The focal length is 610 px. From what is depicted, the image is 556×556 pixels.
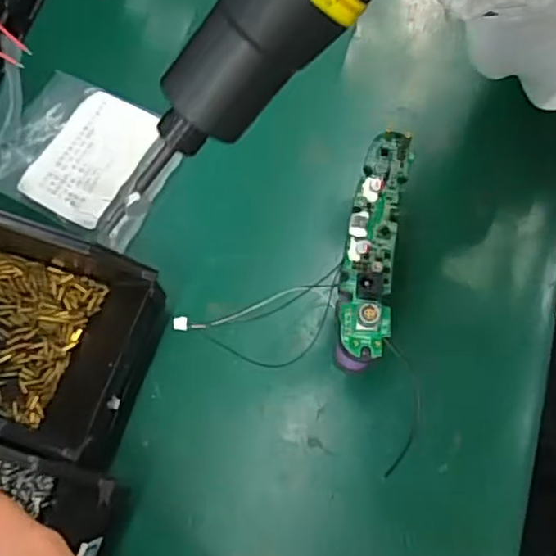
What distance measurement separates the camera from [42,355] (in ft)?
1.212

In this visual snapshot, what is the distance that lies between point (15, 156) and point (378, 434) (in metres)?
0.291

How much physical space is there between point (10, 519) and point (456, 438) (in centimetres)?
22.6

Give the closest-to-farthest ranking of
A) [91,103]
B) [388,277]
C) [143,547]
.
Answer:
[388,277] → [143,547] → [91,103]

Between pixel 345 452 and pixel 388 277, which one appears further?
pixel 345 452

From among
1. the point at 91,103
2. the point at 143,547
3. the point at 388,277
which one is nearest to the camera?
the point at 388,277

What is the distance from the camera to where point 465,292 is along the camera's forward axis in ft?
1.286

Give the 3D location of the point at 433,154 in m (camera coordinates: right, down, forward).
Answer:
(0.106, -0.084, 0.411)

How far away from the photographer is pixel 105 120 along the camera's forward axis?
41.4 centimetres

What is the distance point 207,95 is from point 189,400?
23.7cm

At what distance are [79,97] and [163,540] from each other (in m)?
0.286

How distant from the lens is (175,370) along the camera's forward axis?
366 millimetres

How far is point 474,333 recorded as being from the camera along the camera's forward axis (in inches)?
14.79

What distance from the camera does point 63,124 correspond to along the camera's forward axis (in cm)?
41.4

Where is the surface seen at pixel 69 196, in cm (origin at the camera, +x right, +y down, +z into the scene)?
(-13.5, -5.4, 40.1)

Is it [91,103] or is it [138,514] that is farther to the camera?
[91,103]

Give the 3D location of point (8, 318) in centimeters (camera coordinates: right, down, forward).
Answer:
(-16.3, 2.4, 37.9)

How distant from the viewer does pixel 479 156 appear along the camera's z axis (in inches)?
16.06

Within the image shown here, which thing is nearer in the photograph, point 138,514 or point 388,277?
point 388,277

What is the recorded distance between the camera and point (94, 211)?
15.58 inches

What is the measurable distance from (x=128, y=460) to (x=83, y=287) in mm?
106

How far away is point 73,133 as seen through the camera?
0.414 metres

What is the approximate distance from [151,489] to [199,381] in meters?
0.064
